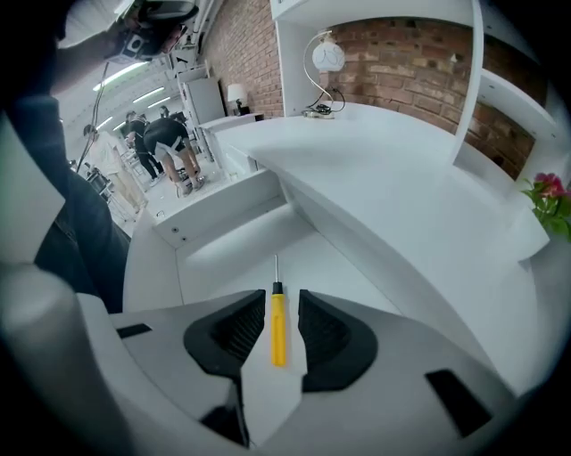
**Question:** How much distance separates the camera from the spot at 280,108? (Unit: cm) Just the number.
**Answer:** 97.5

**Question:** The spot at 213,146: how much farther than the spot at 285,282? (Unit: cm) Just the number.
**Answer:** 126.6

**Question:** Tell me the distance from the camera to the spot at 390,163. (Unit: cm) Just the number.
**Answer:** 17.6

